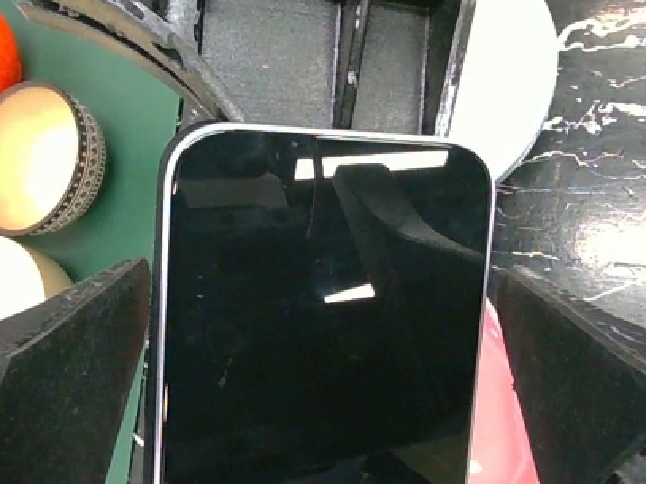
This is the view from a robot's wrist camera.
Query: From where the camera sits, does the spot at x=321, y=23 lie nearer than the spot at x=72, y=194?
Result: Yes
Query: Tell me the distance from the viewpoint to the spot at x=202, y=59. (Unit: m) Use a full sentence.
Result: From the lens, the spot at x=202, y=59 is about 0.130 meters away.
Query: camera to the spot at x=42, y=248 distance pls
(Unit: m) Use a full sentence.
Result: The spot at x=42, y=248 lies at roughly 0.488 meters from the camera.
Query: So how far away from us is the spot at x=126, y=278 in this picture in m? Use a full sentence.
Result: From the lens, the spot at x=126, y=278 is about 0.133 meters away.
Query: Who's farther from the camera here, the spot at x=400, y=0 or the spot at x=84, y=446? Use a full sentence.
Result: Seen from the camera, of the spot at x=400, y=0 and the spot at x=84, y=446 the further one is the spot at x=400, y=0.
